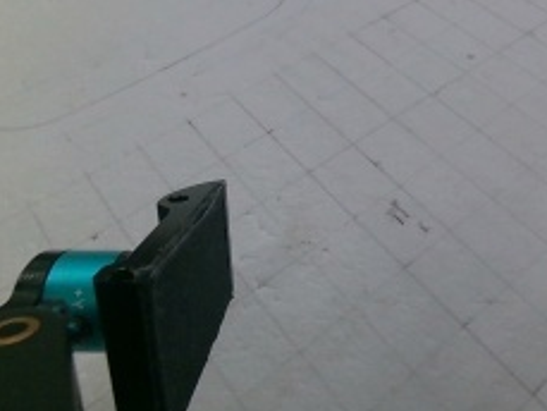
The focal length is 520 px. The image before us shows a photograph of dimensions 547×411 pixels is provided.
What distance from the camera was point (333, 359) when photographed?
0.458 ft

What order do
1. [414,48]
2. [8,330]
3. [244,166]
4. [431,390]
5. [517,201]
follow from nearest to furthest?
1. [8,330]
2. [431,390]
3. [517,201]
4. [244,166]
5. [414,48]

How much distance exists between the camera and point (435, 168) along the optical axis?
17.2 centimetres

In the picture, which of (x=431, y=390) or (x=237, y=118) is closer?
(x=431, y=390)

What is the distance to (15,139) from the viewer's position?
7.87 inches

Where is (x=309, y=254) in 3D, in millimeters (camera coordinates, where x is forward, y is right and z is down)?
(159, 11, 15)

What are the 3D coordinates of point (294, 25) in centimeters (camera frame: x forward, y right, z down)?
(22.3, 1.0, -7.8)

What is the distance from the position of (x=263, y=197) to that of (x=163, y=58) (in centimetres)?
8.4

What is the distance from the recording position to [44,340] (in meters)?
0.07

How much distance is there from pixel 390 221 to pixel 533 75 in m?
0.09

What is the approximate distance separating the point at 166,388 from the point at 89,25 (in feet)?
0.66

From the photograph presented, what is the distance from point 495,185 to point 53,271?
0.14 metres

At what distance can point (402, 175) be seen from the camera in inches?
6.75

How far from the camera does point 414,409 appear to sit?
0.425 ft

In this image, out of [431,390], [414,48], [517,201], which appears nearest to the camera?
[431,390]

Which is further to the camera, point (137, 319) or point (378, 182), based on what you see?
point (378, 182)

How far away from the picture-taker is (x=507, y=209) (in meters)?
0.16

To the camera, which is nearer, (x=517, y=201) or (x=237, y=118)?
(x=517, y=201)

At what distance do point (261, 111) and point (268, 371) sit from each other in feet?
0.32

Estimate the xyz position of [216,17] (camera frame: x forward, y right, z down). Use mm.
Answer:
(231, -24, -82)

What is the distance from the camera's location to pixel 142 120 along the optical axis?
199 mm

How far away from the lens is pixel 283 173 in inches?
6.98

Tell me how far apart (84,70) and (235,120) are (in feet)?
0.23
